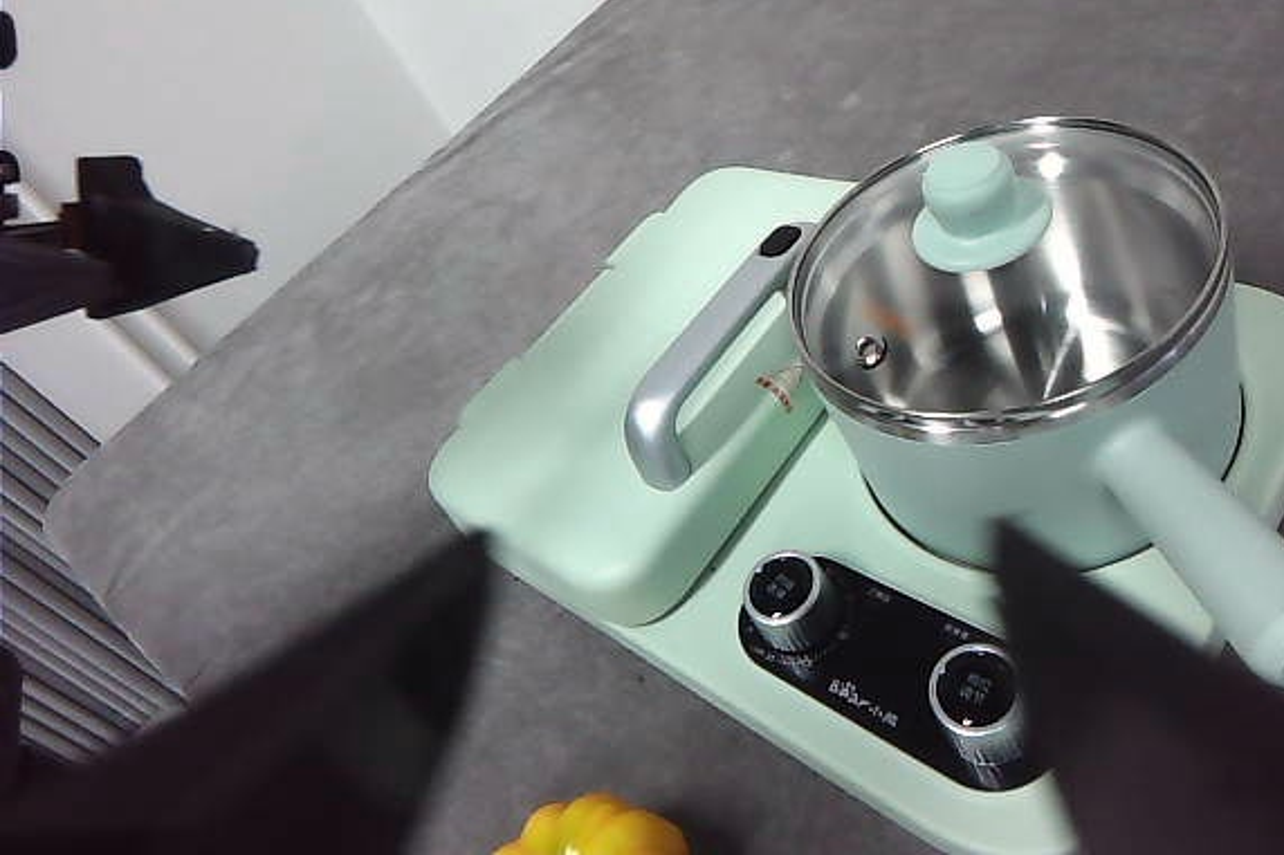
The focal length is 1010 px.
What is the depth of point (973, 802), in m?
0.326
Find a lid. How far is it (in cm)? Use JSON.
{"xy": [1024, 270], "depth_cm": 34.7}
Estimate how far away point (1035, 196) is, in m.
0.353
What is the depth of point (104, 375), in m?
1.393
